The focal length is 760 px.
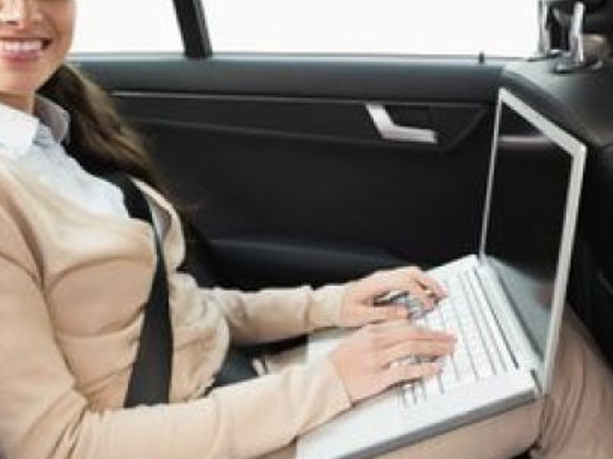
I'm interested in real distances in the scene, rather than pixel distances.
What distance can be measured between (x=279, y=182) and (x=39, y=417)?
58.7 inches

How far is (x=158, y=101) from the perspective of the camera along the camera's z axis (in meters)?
2.51

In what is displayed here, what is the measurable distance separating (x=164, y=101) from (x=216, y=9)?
0.38 m

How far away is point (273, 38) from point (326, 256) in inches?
32.0

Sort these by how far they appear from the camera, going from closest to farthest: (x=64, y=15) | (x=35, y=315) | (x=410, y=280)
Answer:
1. (x=35, y=315)
2. (x=64, y=15)
3. (x=410, y=280)

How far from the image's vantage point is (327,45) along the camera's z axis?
2.51 meters

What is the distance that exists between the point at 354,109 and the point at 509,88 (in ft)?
2.82

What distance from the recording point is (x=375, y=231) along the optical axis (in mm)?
2341

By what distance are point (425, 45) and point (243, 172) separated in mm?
721

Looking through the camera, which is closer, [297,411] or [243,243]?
[297,411]

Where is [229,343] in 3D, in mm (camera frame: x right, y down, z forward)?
(-144, 214, 1499)

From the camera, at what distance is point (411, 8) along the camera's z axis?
2.48 m

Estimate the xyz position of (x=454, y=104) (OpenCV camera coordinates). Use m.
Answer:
(0.43, -0.37, 2.17)

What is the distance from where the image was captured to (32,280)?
3.39 ft

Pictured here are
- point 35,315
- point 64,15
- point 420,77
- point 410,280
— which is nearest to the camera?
point 35,315

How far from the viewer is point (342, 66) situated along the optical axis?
230cm

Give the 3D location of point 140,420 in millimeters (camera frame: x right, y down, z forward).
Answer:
(-217, 250, 1059)

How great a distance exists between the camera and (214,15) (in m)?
2.59

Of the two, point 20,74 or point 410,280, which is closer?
point 20,74

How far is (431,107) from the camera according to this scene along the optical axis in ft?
7.21

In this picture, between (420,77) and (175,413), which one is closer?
(175,413)

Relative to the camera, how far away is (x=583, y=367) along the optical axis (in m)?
1.25

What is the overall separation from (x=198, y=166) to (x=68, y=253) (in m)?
1.44
